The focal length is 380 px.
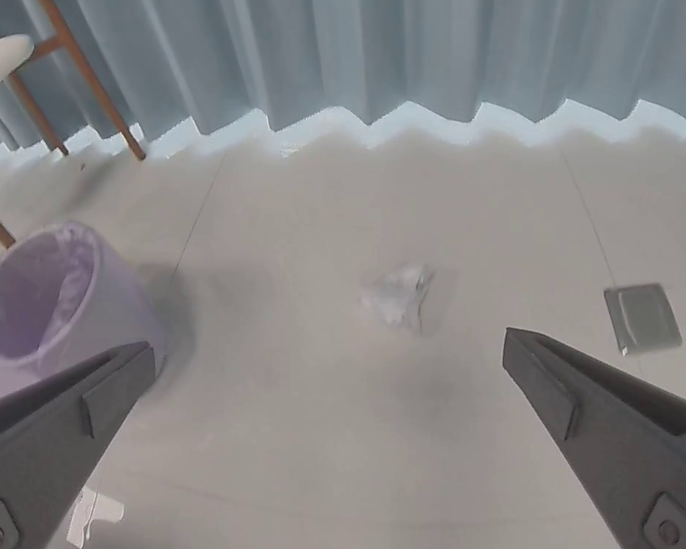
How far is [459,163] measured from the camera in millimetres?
777

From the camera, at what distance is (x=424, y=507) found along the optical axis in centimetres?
47.9

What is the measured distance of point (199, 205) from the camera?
80.8cm

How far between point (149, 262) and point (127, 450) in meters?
0.36

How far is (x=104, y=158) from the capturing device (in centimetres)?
95.6

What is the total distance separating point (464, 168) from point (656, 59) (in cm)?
52.7

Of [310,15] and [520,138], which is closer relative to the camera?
[310,15]

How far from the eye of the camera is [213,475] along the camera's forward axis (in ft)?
1.73

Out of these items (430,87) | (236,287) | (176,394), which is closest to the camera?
(176,394)

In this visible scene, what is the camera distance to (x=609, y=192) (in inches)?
26.63

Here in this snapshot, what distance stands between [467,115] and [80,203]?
3.259ft

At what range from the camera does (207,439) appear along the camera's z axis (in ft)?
1.82

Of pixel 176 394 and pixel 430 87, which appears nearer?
pixel 176 394

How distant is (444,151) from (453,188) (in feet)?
0.37

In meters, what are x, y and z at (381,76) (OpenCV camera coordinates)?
(0.087, -0.420, 0.739)

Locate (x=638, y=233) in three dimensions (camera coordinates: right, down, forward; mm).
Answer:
(557, -43, 619)

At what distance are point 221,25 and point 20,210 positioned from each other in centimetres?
79.3

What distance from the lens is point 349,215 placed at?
741mm

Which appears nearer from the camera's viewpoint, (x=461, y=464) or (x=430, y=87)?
(x=461, y=464)

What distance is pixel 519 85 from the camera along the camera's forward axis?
72.6 cm

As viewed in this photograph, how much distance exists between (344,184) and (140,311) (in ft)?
1.55

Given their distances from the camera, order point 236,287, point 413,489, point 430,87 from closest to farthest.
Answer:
1. point 413,489
2. point 236,287
3. point 430,87

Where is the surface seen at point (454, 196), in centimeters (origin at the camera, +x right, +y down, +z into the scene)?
(22.3, -14.8, 73.2)
